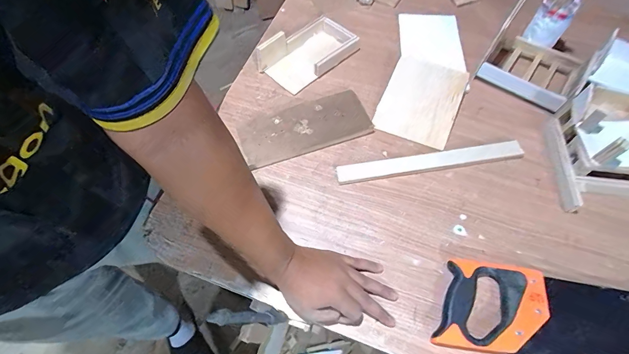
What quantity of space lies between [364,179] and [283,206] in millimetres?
142

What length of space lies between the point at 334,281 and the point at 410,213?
180mm

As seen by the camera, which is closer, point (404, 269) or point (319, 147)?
point (404, 269)

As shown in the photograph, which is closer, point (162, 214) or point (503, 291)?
point (503, 291)

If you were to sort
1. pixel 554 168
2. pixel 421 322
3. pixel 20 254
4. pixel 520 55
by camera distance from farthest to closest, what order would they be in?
pixel 520 55 > pixel 554 168 > pixel 421 322 > pixel 20 254

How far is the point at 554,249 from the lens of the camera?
0.504 meters

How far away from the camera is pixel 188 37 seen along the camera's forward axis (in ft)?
0.827

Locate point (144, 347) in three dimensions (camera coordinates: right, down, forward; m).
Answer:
(-0.560, 0.559, 1.081)

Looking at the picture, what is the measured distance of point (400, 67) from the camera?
65.6cm

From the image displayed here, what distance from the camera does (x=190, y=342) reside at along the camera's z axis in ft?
3.538

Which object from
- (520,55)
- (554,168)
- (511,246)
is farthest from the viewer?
(520,55)

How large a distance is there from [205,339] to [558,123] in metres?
1.124

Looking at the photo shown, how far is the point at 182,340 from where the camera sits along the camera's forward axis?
40.27 inches

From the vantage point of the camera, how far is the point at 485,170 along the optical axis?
56.4cm

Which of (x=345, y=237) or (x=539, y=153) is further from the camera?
(x=539, y=153)

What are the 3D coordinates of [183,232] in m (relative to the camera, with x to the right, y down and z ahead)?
(-0.205, 0.087, 0.516)

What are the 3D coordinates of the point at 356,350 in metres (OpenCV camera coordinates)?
(0.136, 0.566, 1.087)

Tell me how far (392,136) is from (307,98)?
0.583 ft

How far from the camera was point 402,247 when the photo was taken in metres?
0.505

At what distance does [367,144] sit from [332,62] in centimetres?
21.2

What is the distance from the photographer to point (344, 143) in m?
0.588

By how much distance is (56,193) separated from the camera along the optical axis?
0.364 meters

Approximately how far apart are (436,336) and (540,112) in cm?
45.0
